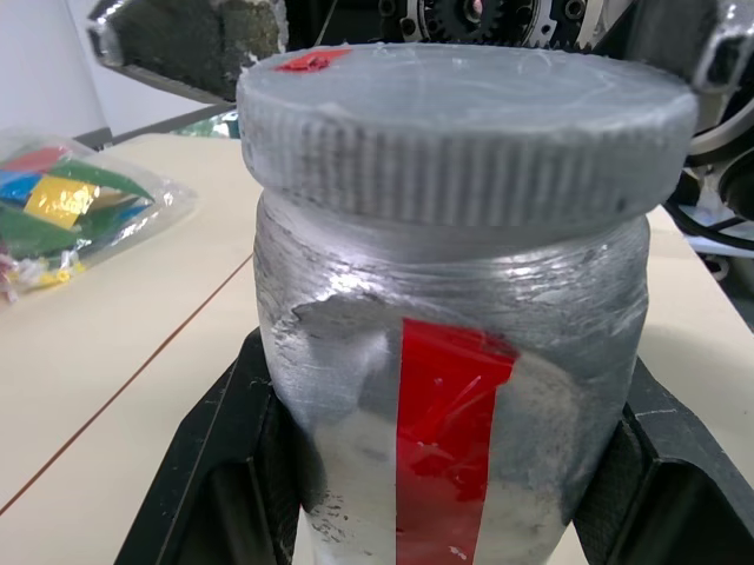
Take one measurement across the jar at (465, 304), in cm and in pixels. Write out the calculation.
Actual size ≈ 4.9 cm
Edge pixels: (258, 304), (646, 304)
Size in the image = 646 - 258 = 388 px
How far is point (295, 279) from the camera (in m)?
0.055
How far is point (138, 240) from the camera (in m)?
0.366
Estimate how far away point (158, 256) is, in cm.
36.3
